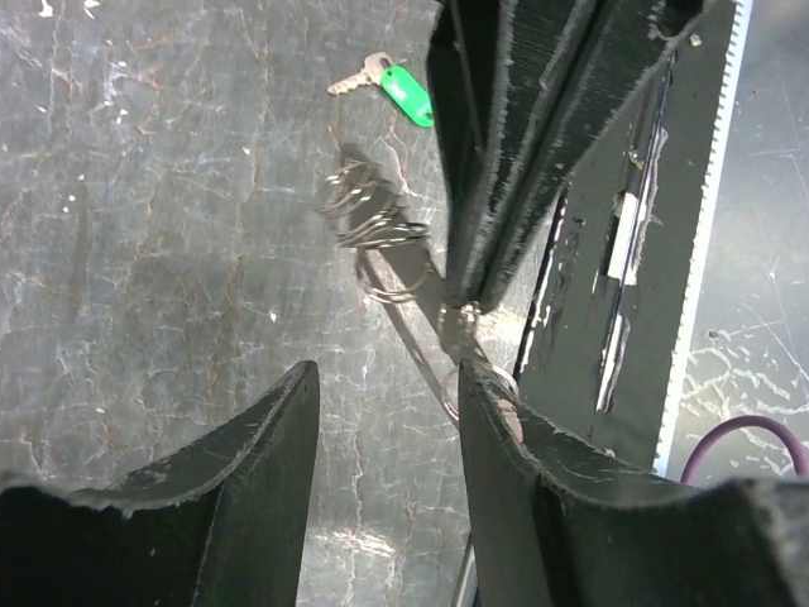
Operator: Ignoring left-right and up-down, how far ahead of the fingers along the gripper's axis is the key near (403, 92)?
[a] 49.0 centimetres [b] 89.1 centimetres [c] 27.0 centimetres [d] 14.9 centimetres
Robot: c
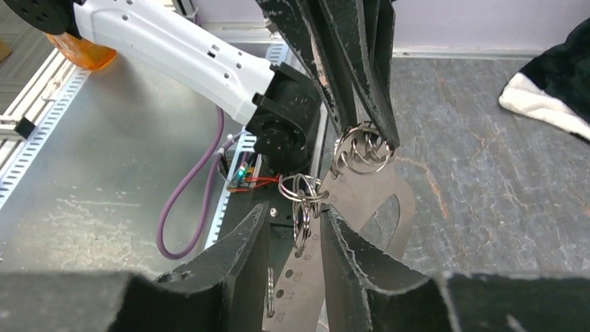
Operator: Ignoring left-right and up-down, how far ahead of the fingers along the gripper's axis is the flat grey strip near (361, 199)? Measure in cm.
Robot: 1.6 centimetres
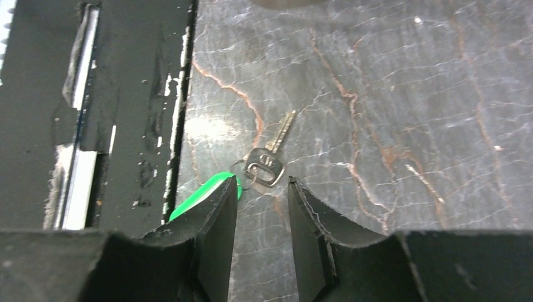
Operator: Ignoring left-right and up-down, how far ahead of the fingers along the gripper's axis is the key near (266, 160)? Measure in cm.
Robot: 2.4 centimetres
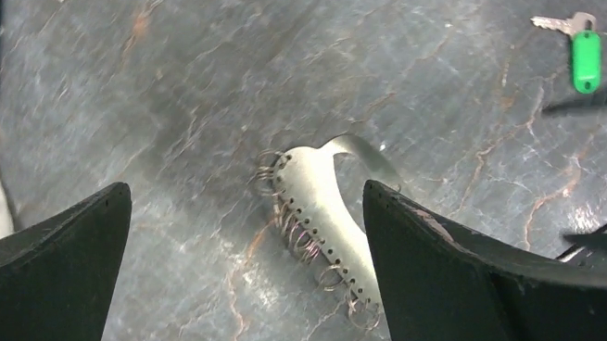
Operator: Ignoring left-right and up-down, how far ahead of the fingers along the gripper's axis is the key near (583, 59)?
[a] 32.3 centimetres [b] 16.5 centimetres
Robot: b
